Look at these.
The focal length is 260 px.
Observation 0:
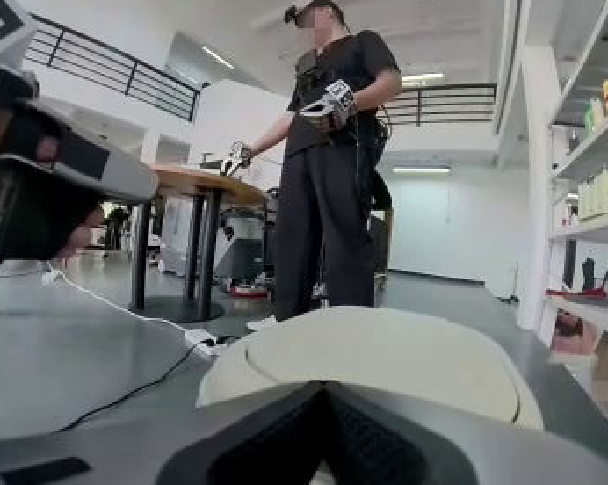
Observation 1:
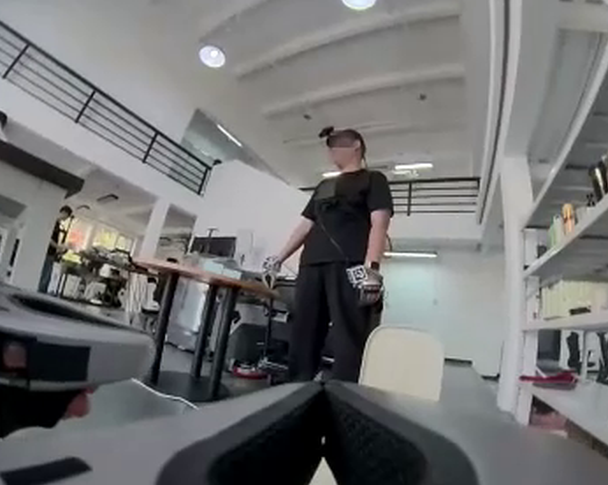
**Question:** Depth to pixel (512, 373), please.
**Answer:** 1.59 metres

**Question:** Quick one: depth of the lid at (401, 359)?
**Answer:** 0.55 metres

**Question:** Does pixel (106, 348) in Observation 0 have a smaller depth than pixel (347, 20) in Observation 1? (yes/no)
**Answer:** Yes

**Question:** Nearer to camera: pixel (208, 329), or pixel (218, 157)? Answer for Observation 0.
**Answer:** Pixel (208, 329)

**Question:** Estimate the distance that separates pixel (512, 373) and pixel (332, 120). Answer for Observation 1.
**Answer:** 6.60 metres

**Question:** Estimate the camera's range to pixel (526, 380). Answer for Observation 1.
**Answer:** 1.31 metres

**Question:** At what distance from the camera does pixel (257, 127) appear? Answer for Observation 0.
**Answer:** 4.20 metres

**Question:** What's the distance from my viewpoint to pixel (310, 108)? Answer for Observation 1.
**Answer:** 6.35 metres

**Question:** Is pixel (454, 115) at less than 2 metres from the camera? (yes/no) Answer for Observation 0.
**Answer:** No

